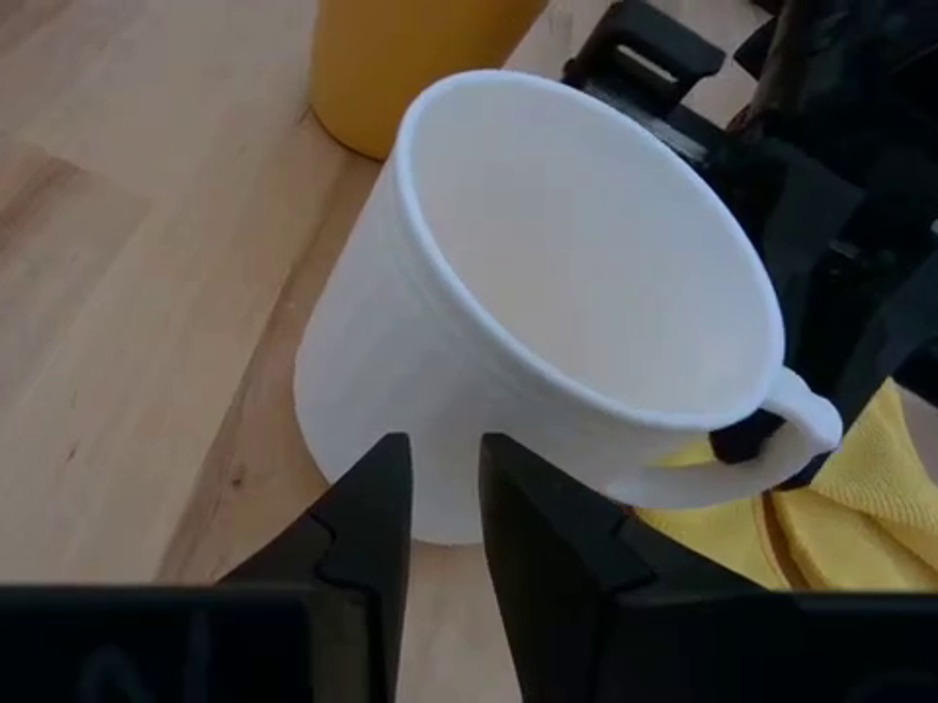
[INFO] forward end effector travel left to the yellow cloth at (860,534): 9.3 cm.
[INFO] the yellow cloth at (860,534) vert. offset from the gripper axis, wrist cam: 8.1 cm down.
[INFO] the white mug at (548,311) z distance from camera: 17.3 cm.
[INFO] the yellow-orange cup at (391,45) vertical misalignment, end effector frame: 8.1 cm up.
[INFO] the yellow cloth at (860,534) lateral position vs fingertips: 15.7 cm to the right.
